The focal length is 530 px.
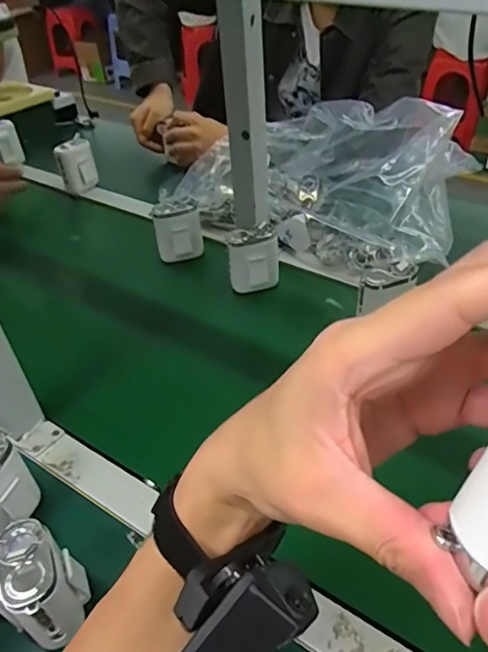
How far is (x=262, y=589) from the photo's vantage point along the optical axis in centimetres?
19.5

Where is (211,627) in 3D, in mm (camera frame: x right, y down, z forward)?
(-13, 121, 203)

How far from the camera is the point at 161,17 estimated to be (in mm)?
1108

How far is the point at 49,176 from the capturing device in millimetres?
1023

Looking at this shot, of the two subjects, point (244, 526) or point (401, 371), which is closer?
point (401, 371)

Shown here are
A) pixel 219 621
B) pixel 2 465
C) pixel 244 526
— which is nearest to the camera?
pixel 219 621

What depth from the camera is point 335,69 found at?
1.051 m

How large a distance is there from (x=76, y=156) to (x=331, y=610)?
879 millimetres

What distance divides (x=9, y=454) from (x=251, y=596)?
32.5cm

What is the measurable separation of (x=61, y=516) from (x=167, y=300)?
441mm

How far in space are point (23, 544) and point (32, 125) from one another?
1.181 metres

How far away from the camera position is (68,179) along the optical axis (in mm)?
1015

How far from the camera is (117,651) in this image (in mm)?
251

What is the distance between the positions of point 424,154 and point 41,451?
614 millimetres

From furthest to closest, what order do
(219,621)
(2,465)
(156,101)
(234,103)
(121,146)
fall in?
(121,146) > (156,101) > (234,103) > (2,465) > (219,621)

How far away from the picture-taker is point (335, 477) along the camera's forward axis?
16.5 centimetres

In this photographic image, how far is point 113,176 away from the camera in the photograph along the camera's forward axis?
1.494m

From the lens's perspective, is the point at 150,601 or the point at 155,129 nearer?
the point at 150,601

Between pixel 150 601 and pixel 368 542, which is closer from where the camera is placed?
pixel 368 542

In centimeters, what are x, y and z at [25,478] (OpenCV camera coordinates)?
(-19.2, 13.6, 46.5)

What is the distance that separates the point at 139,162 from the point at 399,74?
767mm

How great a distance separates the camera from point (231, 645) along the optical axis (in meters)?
0.199

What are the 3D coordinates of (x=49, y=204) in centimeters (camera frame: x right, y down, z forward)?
(-36.8, -22.7, 105.0)
